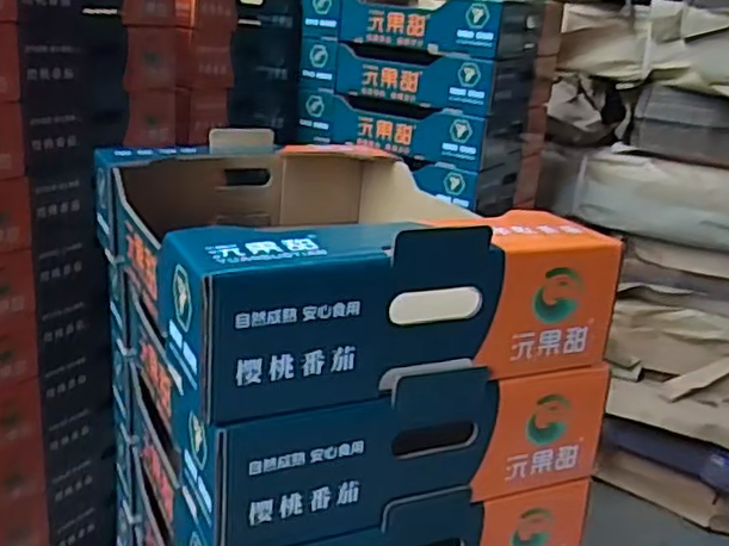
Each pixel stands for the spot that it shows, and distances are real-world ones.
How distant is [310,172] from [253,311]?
1.359 ft

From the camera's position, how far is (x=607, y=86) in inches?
58.87

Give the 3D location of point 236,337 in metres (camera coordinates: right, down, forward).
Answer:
(-0.069, 0.035, 0.412)

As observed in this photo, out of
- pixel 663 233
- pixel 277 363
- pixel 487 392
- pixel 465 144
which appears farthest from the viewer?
pixel 663 233

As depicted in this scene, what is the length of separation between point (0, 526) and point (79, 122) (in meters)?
0.56

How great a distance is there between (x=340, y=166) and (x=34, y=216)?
0.45m

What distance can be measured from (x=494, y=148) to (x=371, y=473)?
884 mm

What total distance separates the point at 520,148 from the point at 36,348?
841mm

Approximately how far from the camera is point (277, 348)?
42.6 cm

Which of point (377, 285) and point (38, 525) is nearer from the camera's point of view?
point (377, 285)

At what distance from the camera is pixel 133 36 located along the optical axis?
3.508ft

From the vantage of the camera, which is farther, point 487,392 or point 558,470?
point 558,470

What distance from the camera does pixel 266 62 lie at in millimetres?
1323

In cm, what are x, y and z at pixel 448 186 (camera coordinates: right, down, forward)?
(13.7, -14.3, 126.9)

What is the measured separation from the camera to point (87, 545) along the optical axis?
4.058 feet

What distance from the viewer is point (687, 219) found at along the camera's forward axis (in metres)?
1.38

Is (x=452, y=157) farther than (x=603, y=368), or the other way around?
(x=452, y=157)

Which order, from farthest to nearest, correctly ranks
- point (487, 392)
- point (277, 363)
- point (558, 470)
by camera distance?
1. point (558, 470)
2. point (487, 392)
3. point (277, 363)

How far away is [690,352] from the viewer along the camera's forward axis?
1506 millimetres

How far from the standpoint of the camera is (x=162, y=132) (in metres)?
1.16

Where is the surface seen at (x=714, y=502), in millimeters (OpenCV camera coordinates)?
(703, 462, 1566)

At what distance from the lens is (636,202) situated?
4.693 ft

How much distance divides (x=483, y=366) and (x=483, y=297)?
0.157 ft
